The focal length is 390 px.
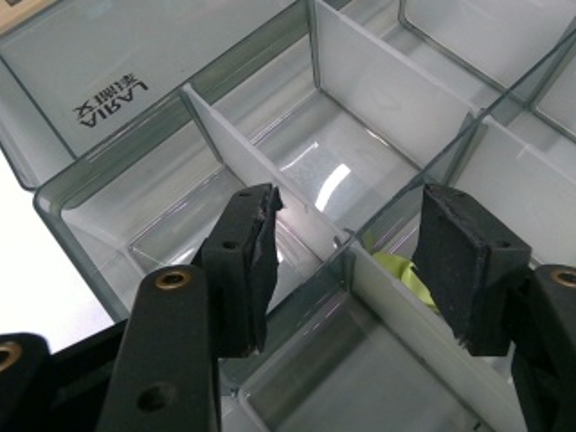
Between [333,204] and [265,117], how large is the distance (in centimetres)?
4.6

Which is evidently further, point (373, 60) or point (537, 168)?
point (373, 60)

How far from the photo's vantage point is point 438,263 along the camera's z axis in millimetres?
78

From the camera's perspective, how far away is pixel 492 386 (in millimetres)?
76

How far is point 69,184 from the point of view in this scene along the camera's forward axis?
108 mm

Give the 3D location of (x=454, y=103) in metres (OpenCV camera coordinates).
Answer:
(0.045, -0.030, 0.101)

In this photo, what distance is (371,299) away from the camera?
109mm

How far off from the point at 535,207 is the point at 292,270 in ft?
0.25

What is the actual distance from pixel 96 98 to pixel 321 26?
103 millimetres

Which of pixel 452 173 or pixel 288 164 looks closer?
pixel 452 173

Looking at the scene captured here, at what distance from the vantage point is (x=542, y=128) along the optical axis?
13.8cm

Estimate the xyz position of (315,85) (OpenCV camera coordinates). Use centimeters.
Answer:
(1.1, -5.2, 15.5)

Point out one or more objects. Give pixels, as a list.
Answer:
- divider (391,305)

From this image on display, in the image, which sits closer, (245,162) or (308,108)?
(245,162)

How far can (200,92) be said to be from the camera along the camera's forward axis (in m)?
0.12

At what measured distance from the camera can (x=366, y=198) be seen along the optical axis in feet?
0.45

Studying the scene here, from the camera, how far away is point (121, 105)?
0.17m
